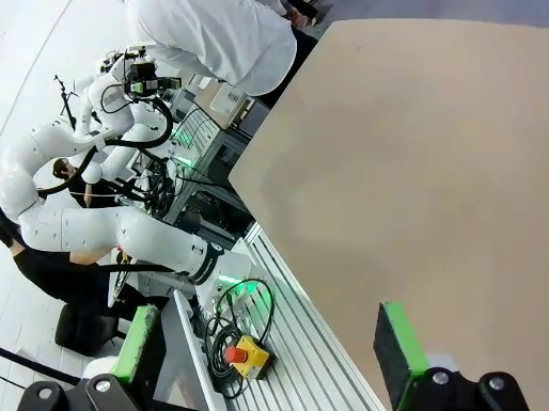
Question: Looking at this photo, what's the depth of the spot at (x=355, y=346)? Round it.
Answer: I'd estimate 0.53 metres.

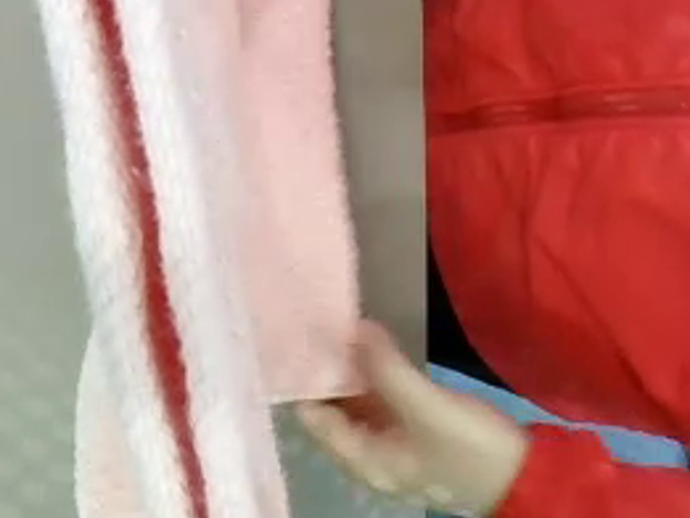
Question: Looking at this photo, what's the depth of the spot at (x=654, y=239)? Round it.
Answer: I'd estimate 0.45 metres.

